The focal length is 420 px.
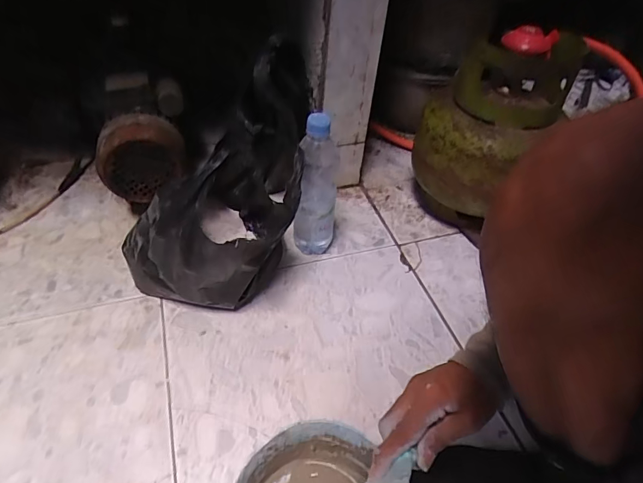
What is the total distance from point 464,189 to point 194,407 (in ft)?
1.663

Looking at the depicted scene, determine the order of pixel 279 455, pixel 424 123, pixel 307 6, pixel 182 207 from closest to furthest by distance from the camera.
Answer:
pixel 279 455 < pixel 182 207 < pixel 307 6 < pixel 424 123

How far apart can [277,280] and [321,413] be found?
21.9 centimetres

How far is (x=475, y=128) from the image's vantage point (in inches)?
25.24

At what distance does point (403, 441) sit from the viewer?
365 mm

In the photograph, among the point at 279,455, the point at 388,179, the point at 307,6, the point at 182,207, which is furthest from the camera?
the point at 388,179

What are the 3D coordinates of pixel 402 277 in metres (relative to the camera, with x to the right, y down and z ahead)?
(0.134, 0.059, 0.701)

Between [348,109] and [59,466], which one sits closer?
[59,466]

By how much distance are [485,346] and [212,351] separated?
366 millimetres

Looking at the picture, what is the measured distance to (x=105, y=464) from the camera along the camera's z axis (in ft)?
1.584

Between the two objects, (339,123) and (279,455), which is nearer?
(279,455)

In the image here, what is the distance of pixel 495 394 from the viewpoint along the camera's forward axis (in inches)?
14.95

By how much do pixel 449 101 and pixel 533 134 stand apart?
0.138 metres

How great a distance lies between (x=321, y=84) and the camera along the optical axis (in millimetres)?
740

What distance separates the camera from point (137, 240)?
62.7 cm

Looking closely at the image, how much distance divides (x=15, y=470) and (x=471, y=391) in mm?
500

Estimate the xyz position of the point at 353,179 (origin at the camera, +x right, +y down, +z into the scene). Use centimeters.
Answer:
(6.5, -12.4, 84.8)

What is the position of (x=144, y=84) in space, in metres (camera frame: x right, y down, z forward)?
(-0.304, -0.270, 0.732)

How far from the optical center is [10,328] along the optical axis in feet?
1.966

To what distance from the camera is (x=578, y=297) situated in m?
0.186

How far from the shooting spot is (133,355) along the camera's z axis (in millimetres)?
578

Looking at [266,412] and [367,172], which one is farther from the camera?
[367,172]

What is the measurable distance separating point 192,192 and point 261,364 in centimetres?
24.4
